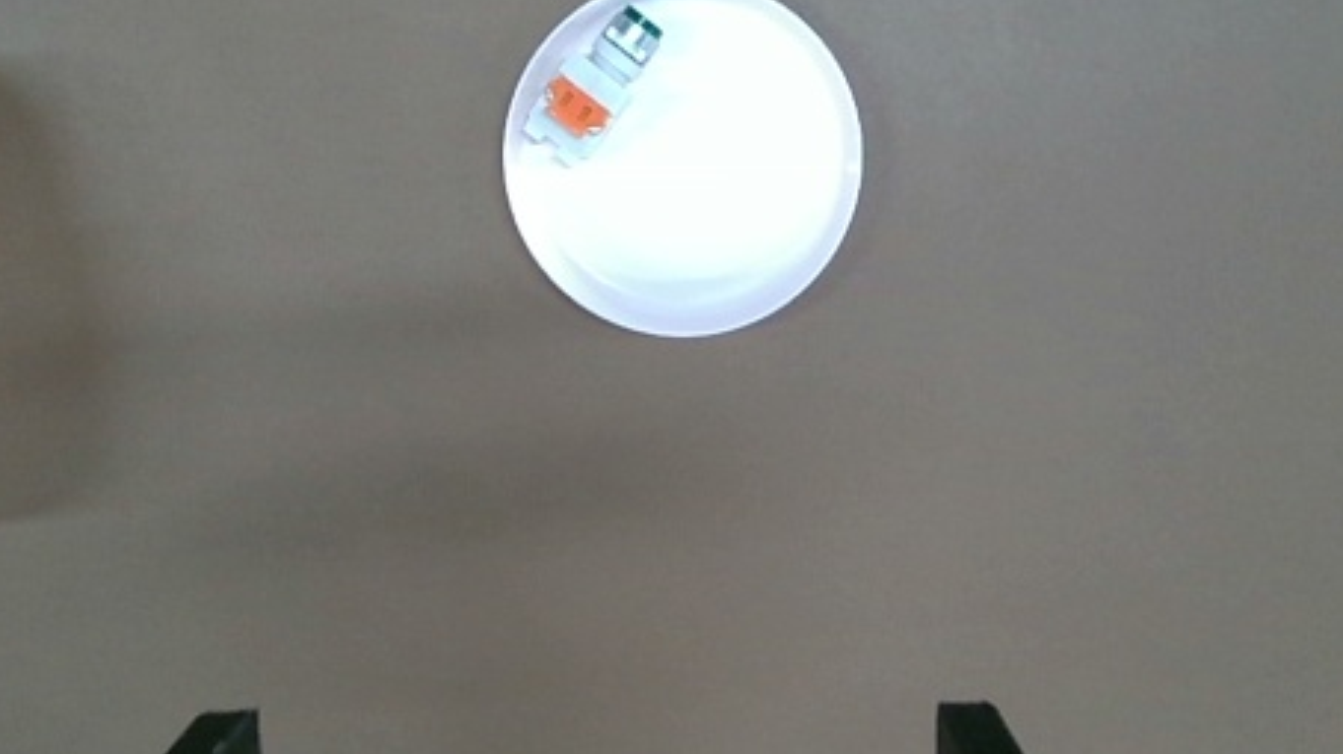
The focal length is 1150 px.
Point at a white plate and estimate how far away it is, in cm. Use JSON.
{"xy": [711, 202], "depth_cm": 60.0}
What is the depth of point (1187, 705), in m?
0.638
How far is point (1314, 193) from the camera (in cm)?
59.2
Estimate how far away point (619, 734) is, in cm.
65.4
